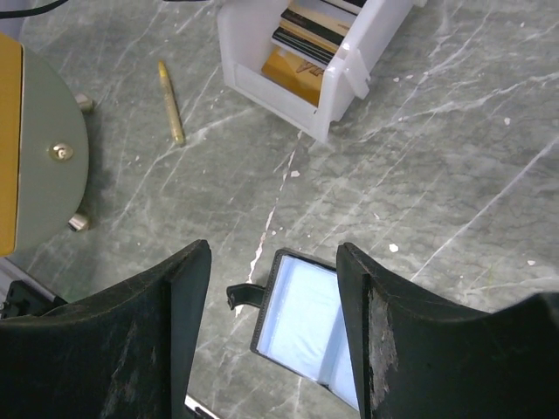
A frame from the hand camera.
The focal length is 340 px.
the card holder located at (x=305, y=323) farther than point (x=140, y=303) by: 8.6 inches
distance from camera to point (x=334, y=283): 11.7 inches
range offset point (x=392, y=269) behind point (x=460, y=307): 8.4 inches
